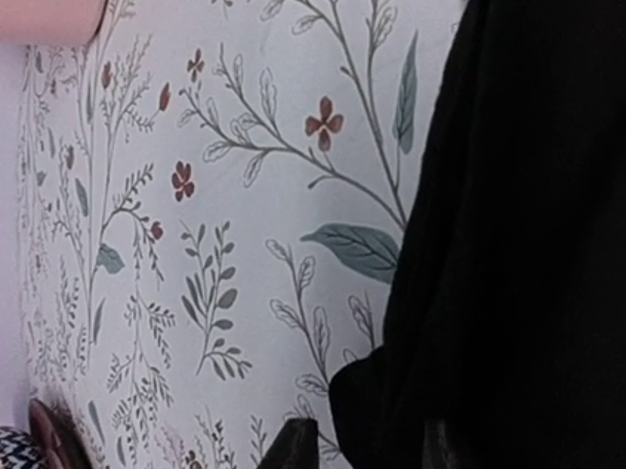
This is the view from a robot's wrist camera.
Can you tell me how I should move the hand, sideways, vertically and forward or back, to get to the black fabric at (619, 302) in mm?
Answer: right by 43 millimeters / up by 35 millimeters / back by 0 millimeters
